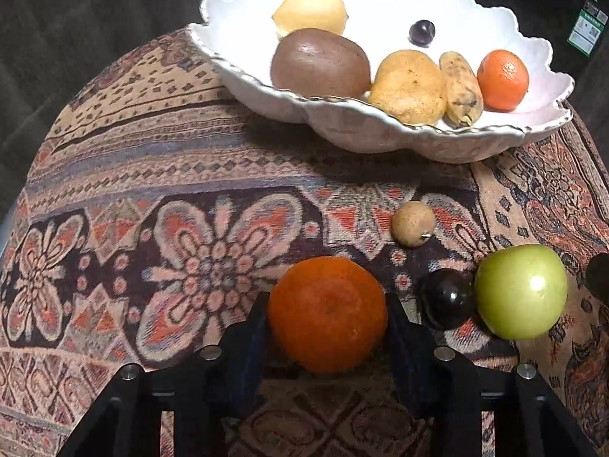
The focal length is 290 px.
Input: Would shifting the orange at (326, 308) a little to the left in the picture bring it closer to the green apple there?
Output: No
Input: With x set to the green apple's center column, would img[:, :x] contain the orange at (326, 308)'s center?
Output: Yes
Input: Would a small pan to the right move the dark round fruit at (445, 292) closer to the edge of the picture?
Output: No
